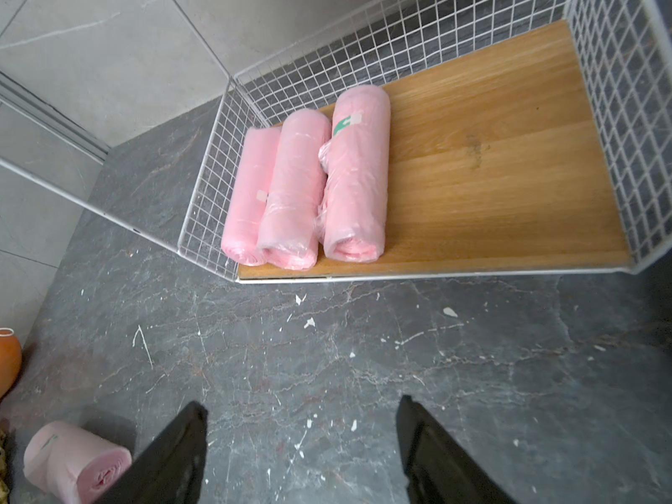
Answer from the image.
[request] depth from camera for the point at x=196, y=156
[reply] The depth is 0.429 m.
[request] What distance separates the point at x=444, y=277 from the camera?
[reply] The camera is 0.216 m from the point at x=444, y=277.
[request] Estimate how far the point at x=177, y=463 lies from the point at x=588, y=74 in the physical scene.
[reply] Best guess: 0.304 m.
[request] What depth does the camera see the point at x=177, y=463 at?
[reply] It's 0.068 m away.
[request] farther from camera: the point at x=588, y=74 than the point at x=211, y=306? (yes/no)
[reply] no
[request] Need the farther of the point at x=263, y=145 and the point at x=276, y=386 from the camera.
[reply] The point at x=263, y=145, by depth.
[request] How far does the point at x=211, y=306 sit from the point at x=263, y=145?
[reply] About 0.172 m.
